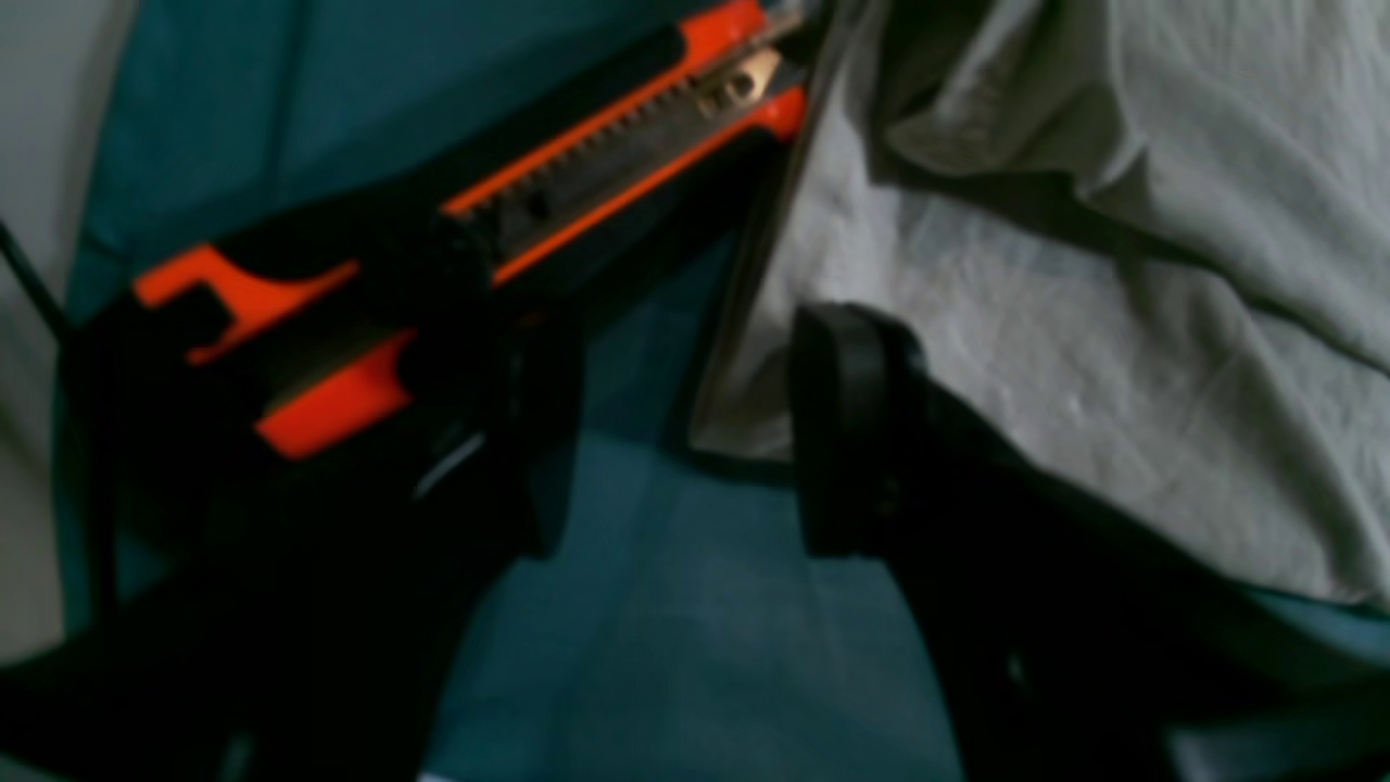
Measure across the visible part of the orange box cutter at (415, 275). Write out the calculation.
True span: about 13.5 cm
Endpoints: (143, 402), (804, 96)
Span in pixels = sqrt((804 - 143)^2 + (402 - 96)^2) = 728 px
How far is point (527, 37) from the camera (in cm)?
12.0
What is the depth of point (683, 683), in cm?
14.9
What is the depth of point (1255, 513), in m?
0.19
